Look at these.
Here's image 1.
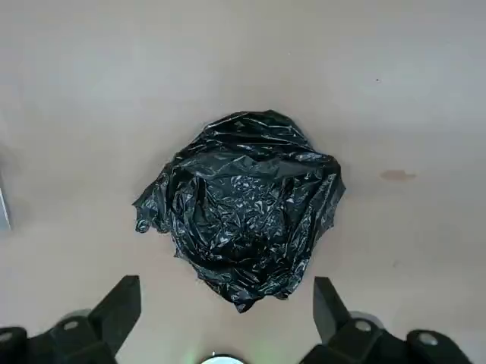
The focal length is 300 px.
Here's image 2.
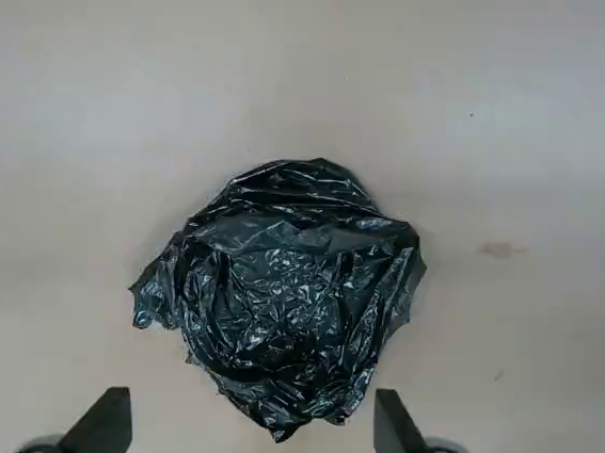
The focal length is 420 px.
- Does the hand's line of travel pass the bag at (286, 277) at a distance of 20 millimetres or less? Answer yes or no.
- no
